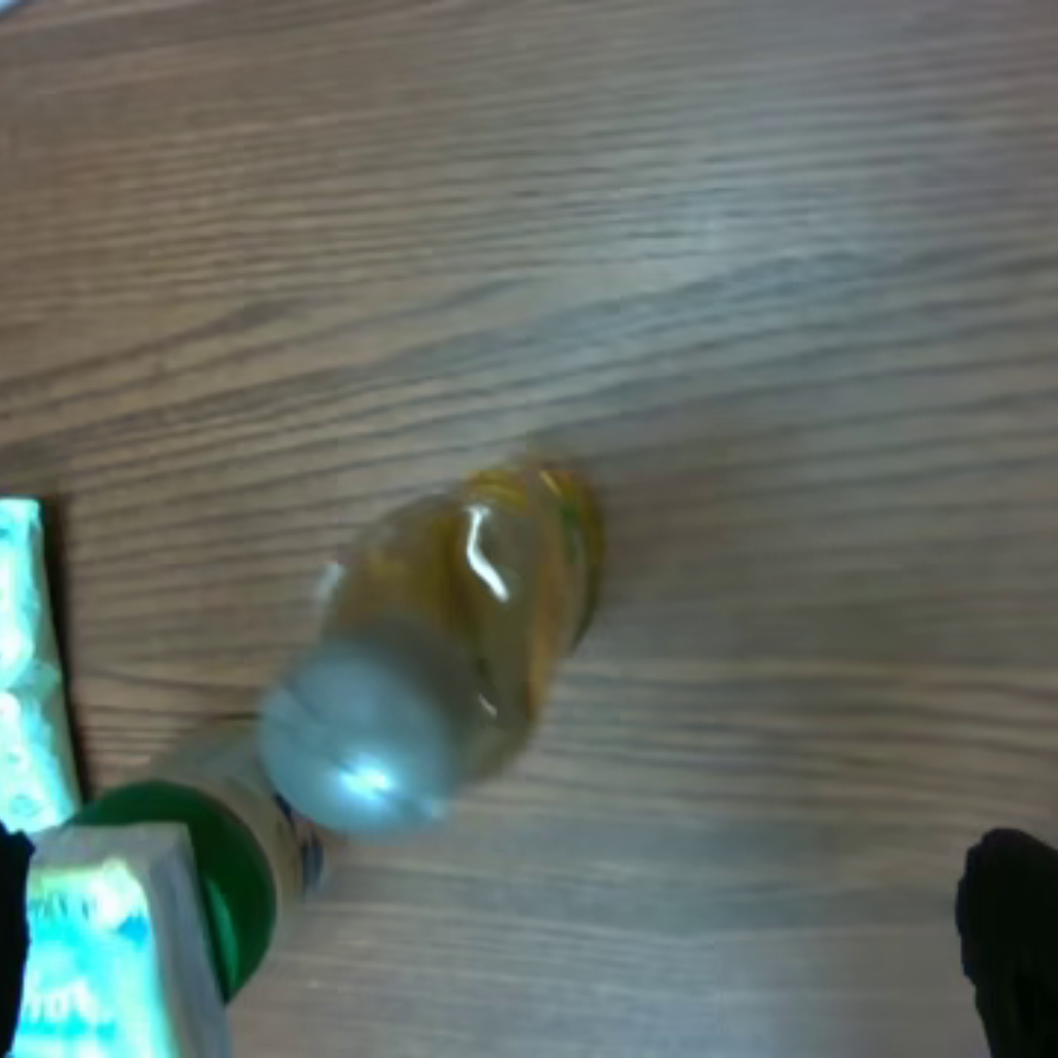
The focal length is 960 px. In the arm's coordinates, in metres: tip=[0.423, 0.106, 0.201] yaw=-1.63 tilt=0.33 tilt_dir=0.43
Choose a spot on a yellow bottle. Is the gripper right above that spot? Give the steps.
Yellow bottle: pixel (404, 706)
Going straight down, the gripper lands at: (624, 546)
Offset right in the image ≈ -0.023 m
Offset up in the image ≈ 0.002 m
Image right, in the arm's axes = (cos(yaw), sin(yaw)) = (cos(-1.63), sin(-1.63)) = (-0.059, -0.998)
Image up, in the arm's axes = (-sin(yaw), cos(yaw)) = (0.998, -0.059)
Move = offset right · image right + offset up · image up = -0.023 · (-0.059, -0.998) + 0.002 · (0.998, -0.059) = (0.003, 0.023) m
New position = tip + move = (0.423, 0.106) + (0.003, 0.023) = (0.426, 0.129) m
Distance to move = √(0.003² + 0.023²) = 0.023 m
Lined up (within 0.02 m)? 0.023 ≥ 0.02, so no
